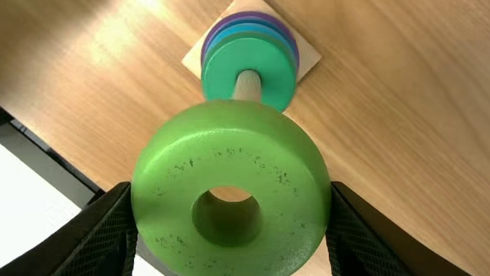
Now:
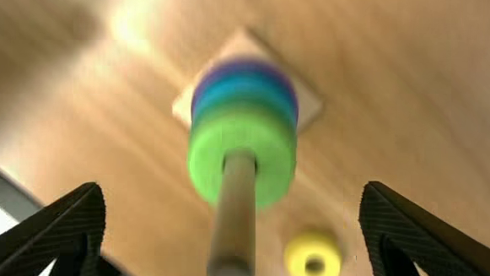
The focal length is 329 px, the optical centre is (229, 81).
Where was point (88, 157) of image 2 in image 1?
[104, 110]
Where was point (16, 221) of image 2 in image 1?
[35, 172]
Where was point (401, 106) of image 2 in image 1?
[392, 61]
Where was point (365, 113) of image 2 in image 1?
[359, 67]
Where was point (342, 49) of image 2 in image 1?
[339, 7]
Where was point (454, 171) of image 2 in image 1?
[438, 121]
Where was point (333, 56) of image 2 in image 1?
[331, 14]
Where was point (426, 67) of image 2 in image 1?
[415, 24]
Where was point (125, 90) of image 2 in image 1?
[138, 46]
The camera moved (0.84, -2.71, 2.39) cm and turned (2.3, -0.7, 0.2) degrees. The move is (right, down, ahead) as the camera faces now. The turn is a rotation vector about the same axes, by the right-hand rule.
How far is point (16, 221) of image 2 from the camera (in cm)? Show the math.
Same point in image 1: (35, 172)
Lens distortion: small
With the camera's turn undone = (35, 172) rotated by (-2.3, 0.7, -0.2) degrees = (38, 186)
Parallax in y = 186 - 221 = -35 px
Pixels from centre = 186 - 81 = 105 px
Depth = (focal length * move down - pixels from centre * move ahead) / parallax = (329 * (-2.71) - 105 * 2.39) / (-35) = (-891.59 - 250.95) / (-35) = -1142.54 / (-35) = 32.6 cm
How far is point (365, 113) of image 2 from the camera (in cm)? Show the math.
Same point in image 1: (359, 67)
Lens distortion: small
With the camera's turn undone = (359, 67) rotated by (-2.3, 0.7, -0.2) degrees = (364, 80)
Parallax in y = 80 - 113 = -33 px
Pixels from centre = 80 - 81 = -1 px
Depth = (focal length * move down - pixels from centre * move ahead) / parallax = (329 * (-2.71) - (-1) * 2.39) / (-33) = (-891.59 - (-2.39)) / (-33) = -889.2 / (-33) = 26.9 cm
